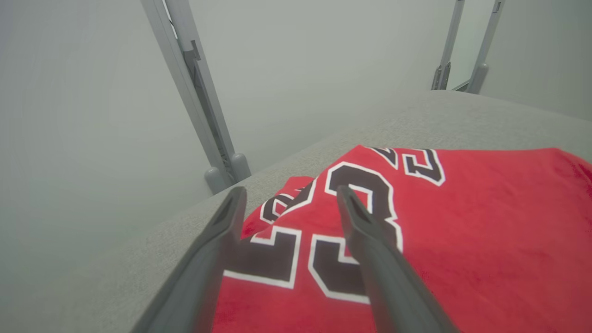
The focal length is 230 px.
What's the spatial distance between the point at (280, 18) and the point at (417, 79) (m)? 0.670 meters
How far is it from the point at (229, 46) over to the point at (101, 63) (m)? I get 0.221 meters.
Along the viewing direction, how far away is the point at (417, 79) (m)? About 0.898 meters.
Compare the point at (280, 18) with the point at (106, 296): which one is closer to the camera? Should be the point at (106, 296).
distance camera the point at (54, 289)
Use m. About 0.214 meters.
